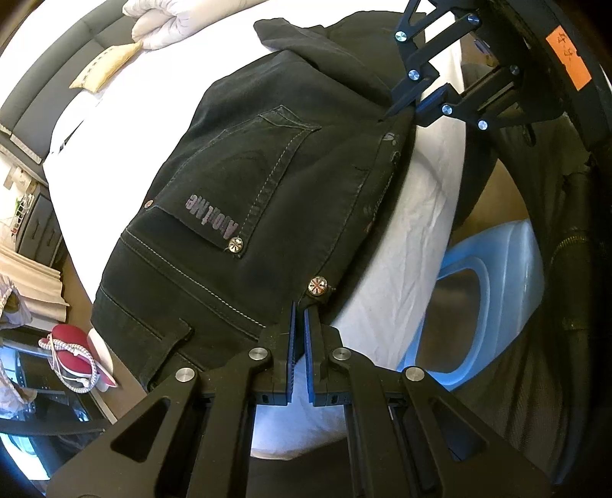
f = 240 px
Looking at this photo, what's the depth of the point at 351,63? About 210 millimetres.
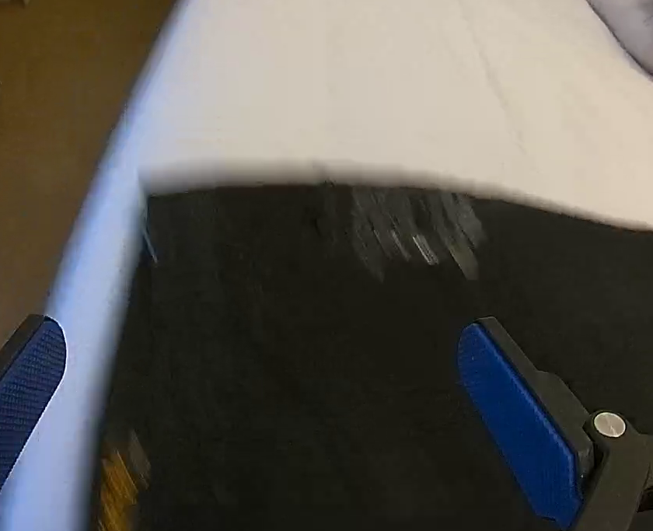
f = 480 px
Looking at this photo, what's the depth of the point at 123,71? About 1273 millimetres.
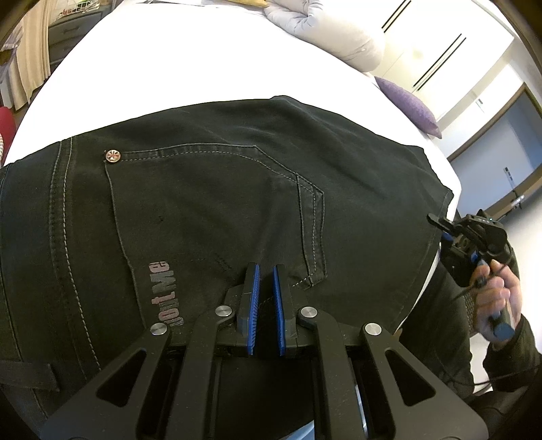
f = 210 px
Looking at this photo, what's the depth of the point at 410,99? About 771 millimetres.
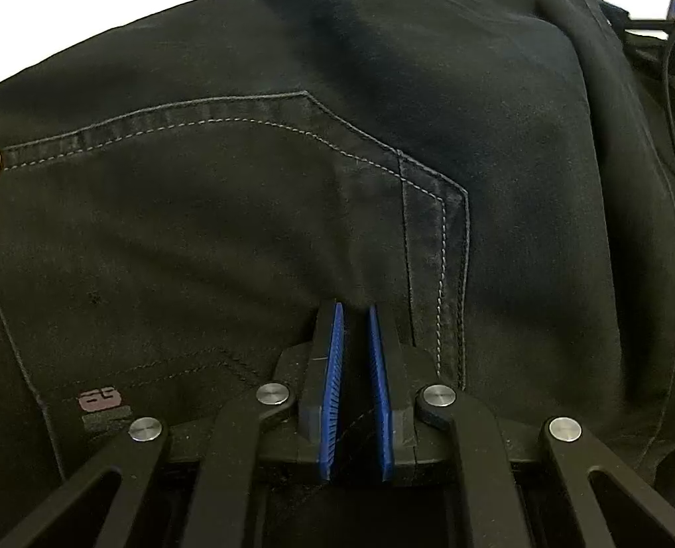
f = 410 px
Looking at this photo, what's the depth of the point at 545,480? About 61 millimetres.
